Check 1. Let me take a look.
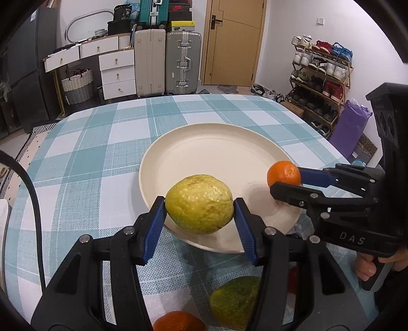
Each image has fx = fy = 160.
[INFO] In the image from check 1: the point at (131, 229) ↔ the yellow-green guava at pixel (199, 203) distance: 4.5 centimeters.
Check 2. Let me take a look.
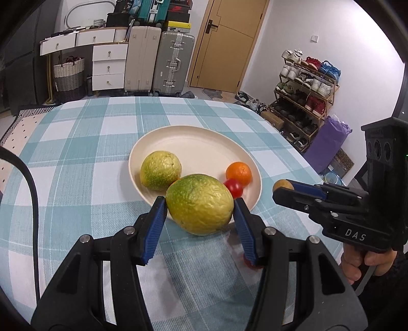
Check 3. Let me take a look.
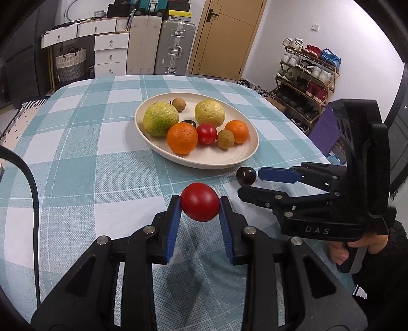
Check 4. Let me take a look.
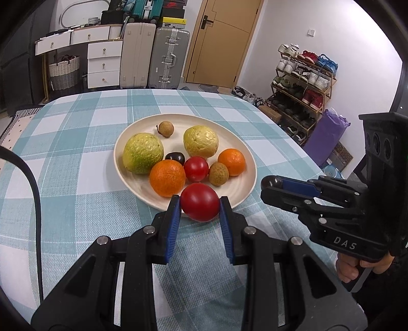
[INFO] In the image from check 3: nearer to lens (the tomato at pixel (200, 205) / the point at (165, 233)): The point at (165, 233).
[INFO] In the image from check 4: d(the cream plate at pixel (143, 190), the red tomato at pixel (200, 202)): 8.9 centimeters.
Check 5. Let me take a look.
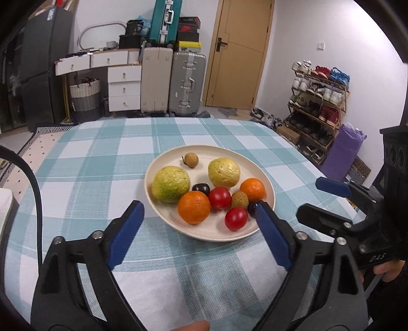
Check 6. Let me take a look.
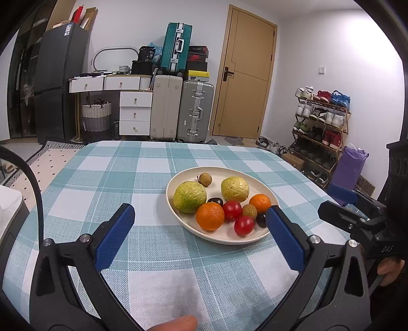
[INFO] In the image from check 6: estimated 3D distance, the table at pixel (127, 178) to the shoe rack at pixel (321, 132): 179.1 centimeters.
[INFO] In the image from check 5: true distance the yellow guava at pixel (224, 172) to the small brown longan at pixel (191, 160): 7.2 centimeters.
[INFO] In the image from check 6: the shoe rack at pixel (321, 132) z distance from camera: 129.0 centimeters.
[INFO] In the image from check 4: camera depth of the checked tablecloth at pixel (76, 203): 13.3 centimeters.
